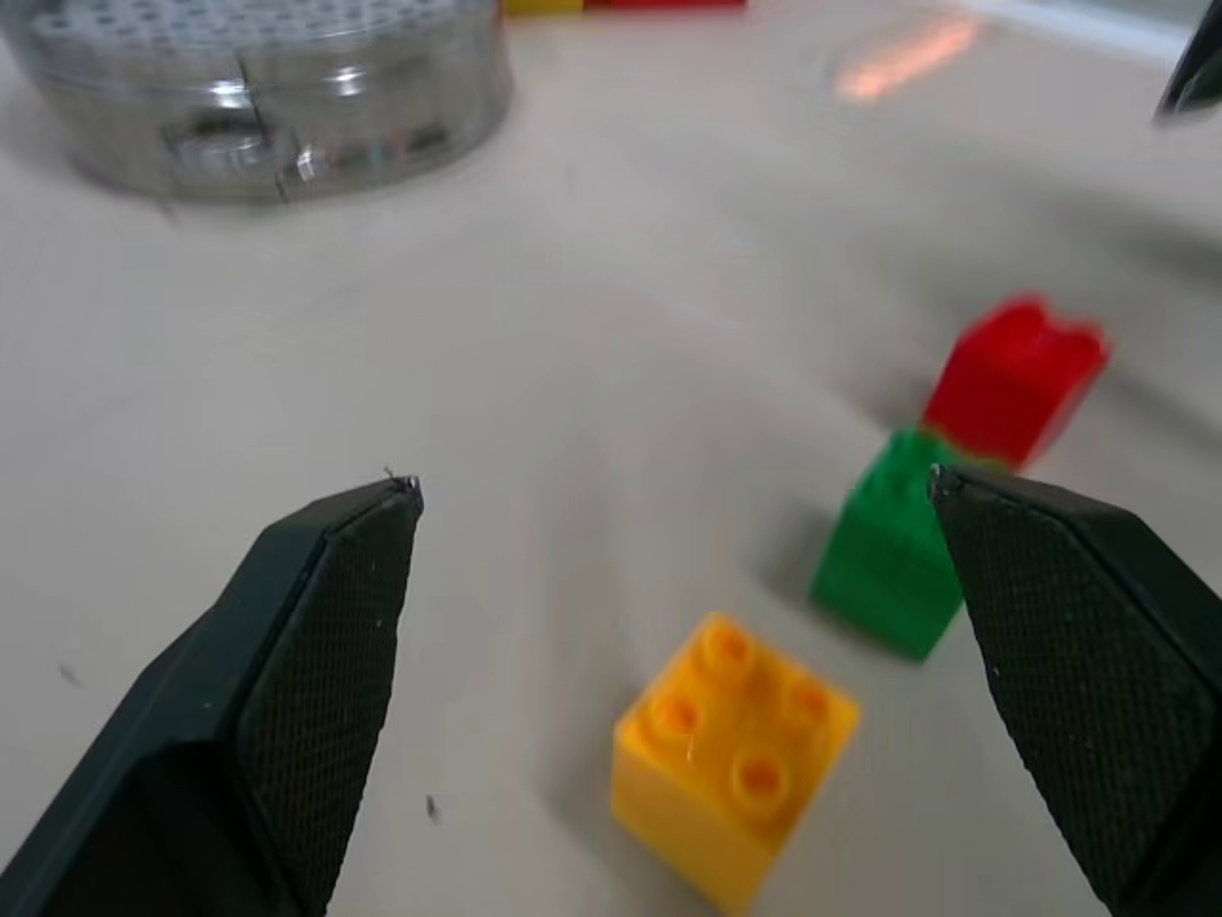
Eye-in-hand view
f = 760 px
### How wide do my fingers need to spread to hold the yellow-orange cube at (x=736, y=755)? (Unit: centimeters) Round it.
Approx. 3 centimetres

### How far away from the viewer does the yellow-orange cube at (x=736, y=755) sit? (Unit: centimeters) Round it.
Approx. 11 centimetres

